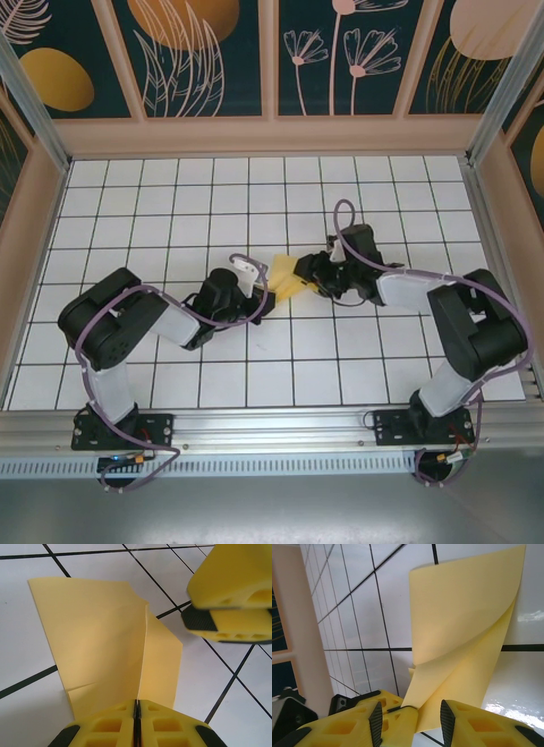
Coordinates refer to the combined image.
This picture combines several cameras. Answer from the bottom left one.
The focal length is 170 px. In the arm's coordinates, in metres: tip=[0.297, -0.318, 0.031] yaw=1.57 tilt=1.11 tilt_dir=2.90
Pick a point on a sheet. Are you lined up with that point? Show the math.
Sheet: at (102, 637)
Going straight down, the gripper lands at: (122, 715)
Error right in the image ~ -0.021 m
Error up in the image ~ 0.057 m
Image right, in the arm's axes = (cos(yaw), sin(yaw)) = (cos(1.57), sin(1.57)) = (0.001, 1.000)
Image up, in the arm's axes = (-sin(yaw), cos(yaw)) = (-1.000, 0.001)
Move = error right * image right + error up * image up = -0.021 * (0.001, 1.000) + 0.057 * (-1.000, 0.001) = (-0.057, -0.021) m
Target = tip + move = (0.297, -0.318) + (-0.057, -0.021) = (0.240, -0.339) m
Distance to move = sqrt((-0.057)**2 + (-0.021)**2) = 0.061 m
Lined up (within 0.02 m)? 0.061 >= 0.02, so no
